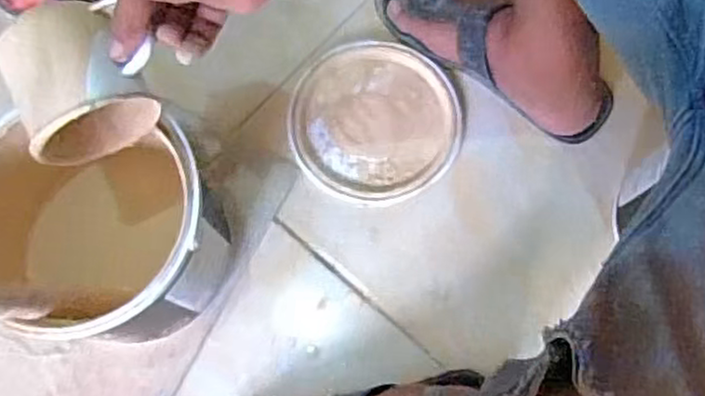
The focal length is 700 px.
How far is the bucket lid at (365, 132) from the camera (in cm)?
73.9
